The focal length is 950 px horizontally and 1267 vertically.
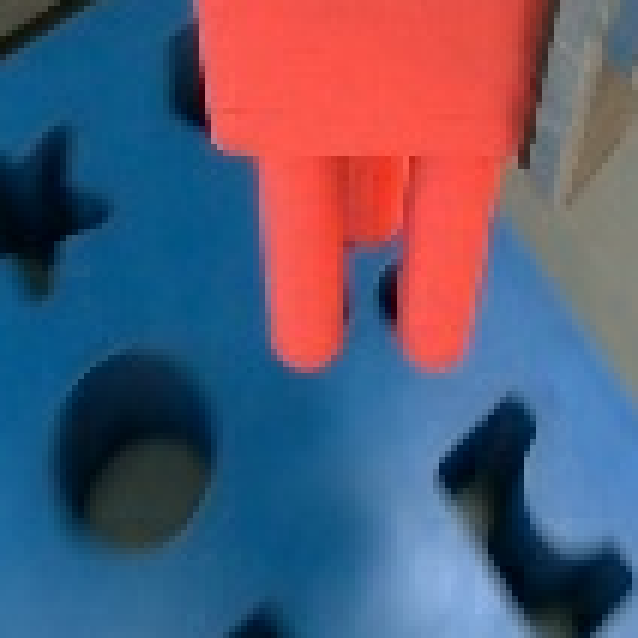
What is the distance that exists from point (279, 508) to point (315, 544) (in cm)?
1.2

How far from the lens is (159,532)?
295 millimetres

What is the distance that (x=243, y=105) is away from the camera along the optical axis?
0.14m

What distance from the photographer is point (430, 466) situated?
25.7 cm

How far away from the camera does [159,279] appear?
0.27 meters

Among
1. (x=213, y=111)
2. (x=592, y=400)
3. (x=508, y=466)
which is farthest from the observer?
(x=508, y=466)

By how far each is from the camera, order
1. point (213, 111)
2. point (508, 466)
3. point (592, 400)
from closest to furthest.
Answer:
1. point (213, 111)
2. point (592, 400)
3. point (508, 466)

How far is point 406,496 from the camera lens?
253 millimetres

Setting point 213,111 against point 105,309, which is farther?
point 105,309

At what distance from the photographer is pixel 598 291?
0.34 m

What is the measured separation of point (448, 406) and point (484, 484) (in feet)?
0.14

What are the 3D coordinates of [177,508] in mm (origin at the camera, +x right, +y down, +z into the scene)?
(-43, 43, 298)

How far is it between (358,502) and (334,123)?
127mm

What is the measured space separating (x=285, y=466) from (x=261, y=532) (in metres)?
0.01

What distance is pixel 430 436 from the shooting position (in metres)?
0.26

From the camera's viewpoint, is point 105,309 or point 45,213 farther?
point 45,213

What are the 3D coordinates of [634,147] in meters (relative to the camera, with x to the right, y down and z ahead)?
(0.123, -0.050, 0.359)

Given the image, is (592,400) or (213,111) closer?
(213,111)

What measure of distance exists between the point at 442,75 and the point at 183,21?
0.19m

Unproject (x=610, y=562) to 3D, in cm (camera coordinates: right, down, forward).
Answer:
(7.9, 4.9, 25.7)

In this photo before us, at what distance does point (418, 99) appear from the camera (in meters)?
0.14

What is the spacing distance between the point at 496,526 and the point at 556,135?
6.81 inches

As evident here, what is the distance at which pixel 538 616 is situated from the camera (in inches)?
11.36
